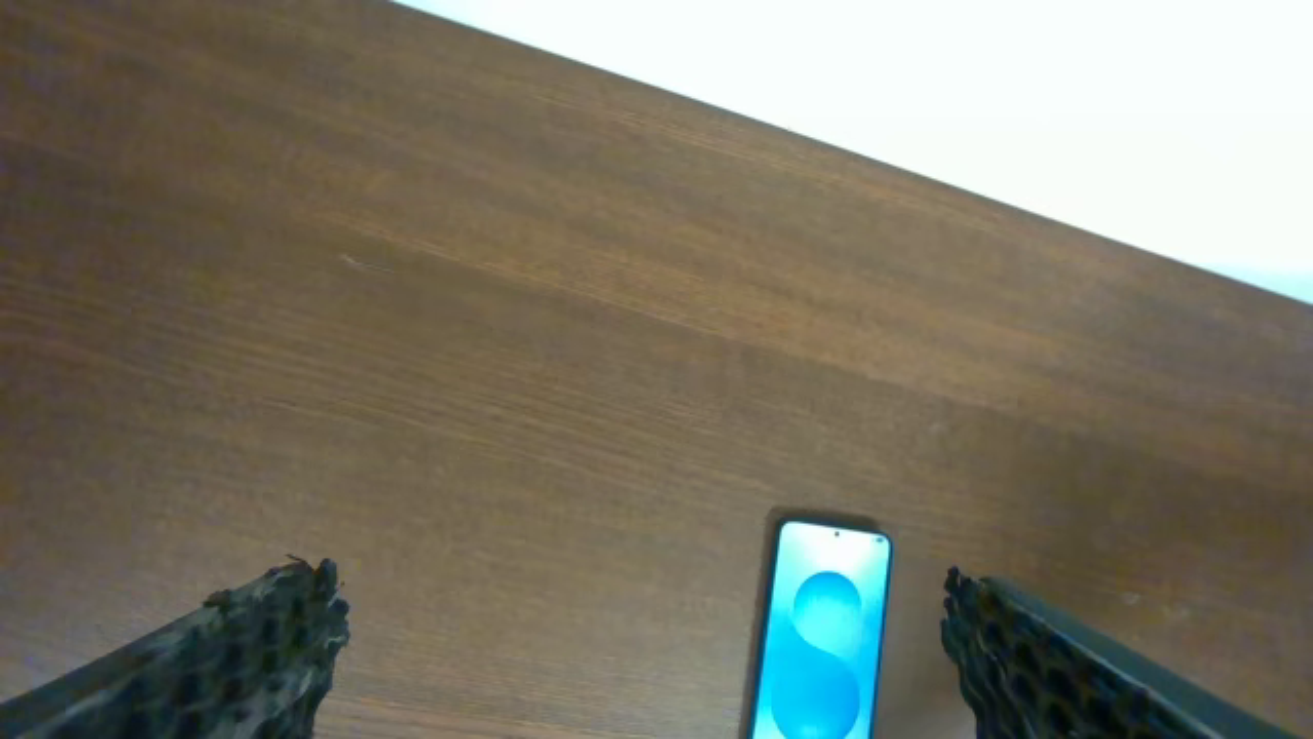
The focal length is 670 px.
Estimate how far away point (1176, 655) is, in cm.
45.7
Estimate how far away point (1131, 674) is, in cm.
6.6
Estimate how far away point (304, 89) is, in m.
0.395
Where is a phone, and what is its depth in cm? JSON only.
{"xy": [831, 561], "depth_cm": 41.0}
